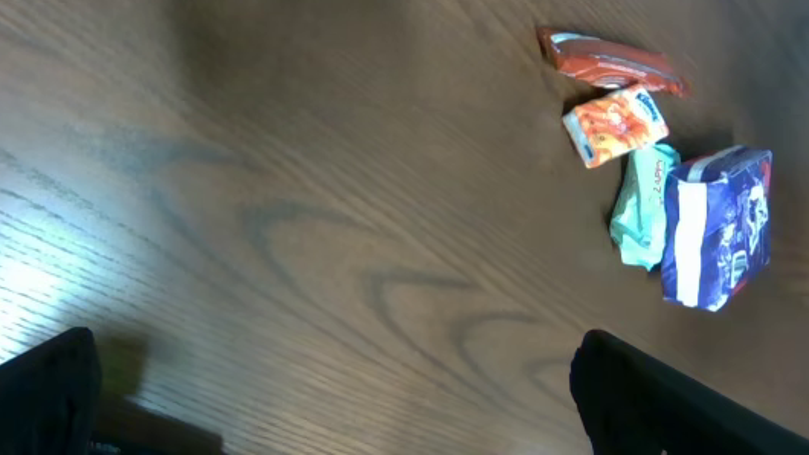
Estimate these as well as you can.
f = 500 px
Q: With y measured upward from the image's bottom edge, is the y of the mint-green pack seen at (638, 226) less than the y of the crinkled red packet seen at (614, 66)?
A: Yes
Q: For the longest reach from an image edge to the purple pack seen at (716, 200), should the arm enter from the right or left edge?
A: Left
Q: Reading the photo row by row from the top, which of the purple pack seen at (716, 200) or the crinkled red packet seen at (614, 66) would you reach first?
A: The crinkled red packet
